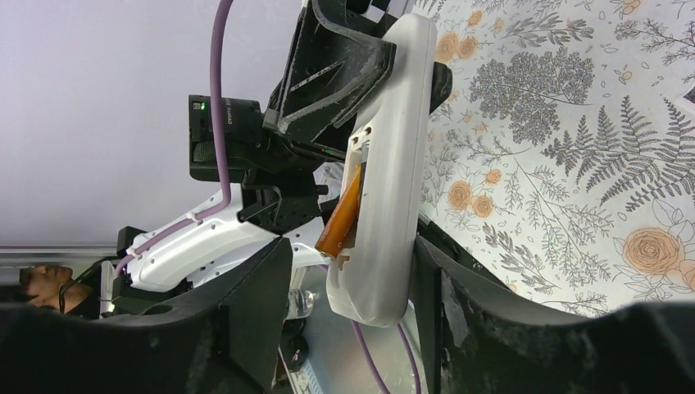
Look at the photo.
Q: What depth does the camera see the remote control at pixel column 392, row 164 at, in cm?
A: 13.3 centimetres
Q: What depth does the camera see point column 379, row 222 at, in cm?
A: 13.0 centimetres
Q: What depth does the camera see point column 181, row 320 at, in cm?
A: 6.3 centimetres
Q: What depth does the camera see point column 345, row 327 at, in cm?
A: 68.2 centimetres
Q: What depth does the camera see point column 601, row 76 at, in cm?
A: 34.0 centimetres
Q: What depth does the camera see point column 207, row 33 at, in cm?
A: 56.6 centimetres
